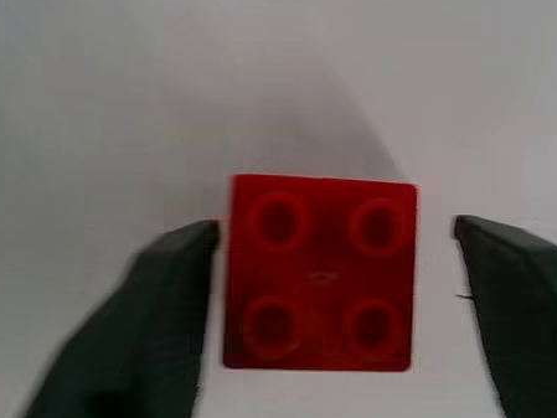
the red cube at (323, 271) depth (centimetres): 9
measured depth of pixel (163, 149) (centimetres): 12
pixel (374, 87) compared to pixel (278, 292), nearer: pixel (278, 292)
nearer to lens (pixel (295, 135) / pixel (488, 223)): pixel (488, 223)
